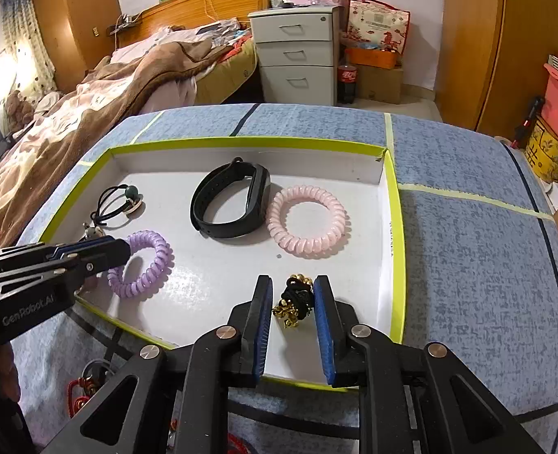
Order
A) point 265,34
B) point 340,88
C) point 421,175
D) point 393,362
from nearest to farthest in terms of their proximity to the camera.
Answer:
1. point 393,362
2. point 421,175
3. point 265,34
4. point 340,88

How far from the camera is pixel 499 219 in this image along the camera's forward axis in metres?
0.14

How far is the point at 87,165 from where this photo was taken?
270 mm

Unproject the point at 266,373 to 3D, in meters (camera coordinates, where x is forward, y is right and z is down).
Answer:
(0.111, -0.007, 0.073)

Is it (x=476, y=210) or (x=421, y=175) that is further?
(x=421, y=175)

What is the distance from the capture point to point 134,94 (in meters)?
0.56

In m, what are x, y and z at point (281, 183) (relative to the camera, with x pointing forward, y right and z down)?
(0.189, 0.002, -0.033)

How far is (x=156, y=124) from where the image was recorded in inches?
11.70

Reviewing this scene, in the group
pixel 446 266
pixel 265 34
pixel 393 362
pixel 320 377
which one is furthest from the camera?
pixel 265 34

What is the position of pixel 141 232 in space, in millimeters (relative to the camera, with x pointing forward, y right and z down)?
(169, -103, 5)

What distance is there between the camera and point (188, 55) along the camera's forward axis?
91.0cm

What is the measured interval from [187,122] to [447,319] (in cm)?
32.4

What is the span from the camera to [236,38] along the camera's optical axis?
1.06m

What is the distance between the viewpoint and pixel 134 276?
153 millimetres

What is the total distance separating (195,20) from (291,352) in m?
1.93

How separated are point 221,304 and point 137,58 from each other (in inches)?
66.14

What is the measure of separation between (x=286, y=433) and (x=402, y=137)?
0.25 metres

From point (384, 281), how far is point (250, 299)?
0.07 meters

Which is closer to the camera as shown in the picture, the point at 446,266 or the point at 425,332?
the point at 425,332

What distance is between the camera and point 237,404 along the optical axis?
0.10m

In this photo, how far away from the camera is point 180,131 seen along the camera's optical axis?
10.62 inches

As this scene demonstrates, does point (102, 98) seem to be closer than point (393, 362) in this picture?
No

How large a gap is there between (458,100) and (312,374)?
1.22 meters
